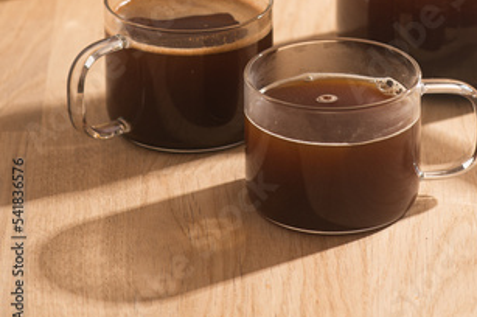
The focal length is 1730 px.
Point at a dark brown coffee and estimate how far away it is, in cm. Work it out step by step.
Position in the image: (333, 165)
Edge pixels: (247, 160), (417, 163)
Span in pixels = √((417 - 247)² + (163 - 160)²) = 170 px
True span ≈ 7.7 cm
Distance from the camera = focal length × true span / span in pixels = 1730 × 7.7 / 170 = 78.4 cm
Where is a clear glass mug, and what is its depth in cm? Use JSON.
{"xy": [341, 132], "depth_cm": 76.8}
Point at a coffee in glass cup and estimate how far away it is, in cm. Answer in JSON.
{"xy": [176, 58], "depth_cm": 83.5}
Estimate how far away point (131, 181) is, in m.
0.837
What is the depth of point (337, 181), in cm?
77.1
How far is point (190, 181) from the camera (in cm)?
83.6
